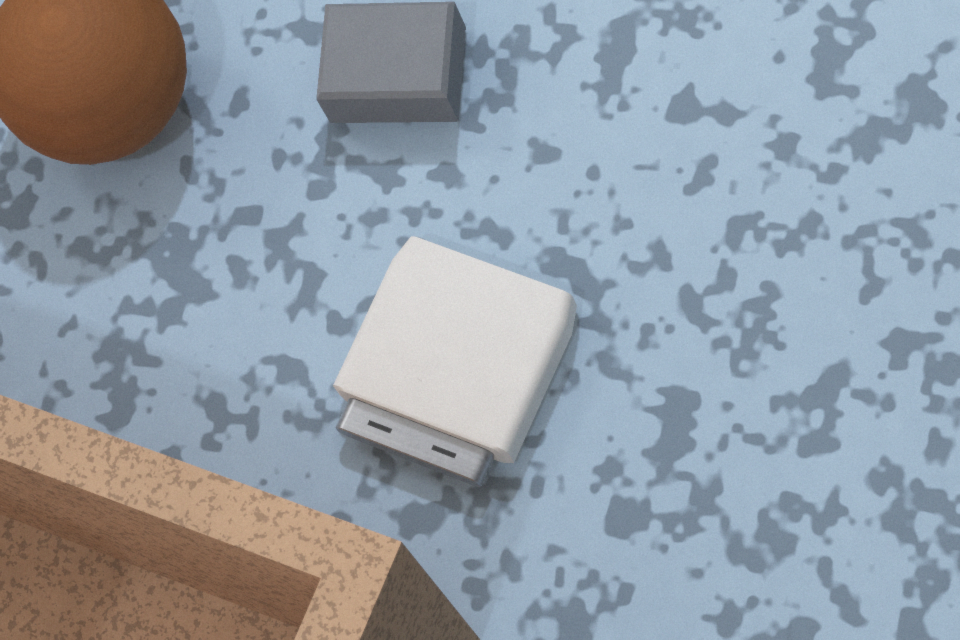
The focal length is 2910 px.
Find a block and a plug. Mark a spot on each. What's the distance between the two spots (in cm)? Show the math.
Block: pixel (391, 62), depth: about 61.2 cm
Plug: pixel (452, 361), depth: about 59.2 cm
Gap in the image plane: about 6.4 cm
Depth gap = 61.2 - 59.2 = 2.0 cm
Straight-line distance = sqrt(gap in the image plane^2 + depth gap^2) = sqrt(6.4^2 + 2.0^2) = 6.7 cm
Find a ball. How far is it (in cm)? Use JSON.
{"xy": [89, 75], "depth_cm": 59.8}
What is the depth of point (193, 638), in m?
0.590
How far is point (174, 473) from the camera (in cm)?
52.5
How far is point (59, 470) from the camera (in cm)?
53.0
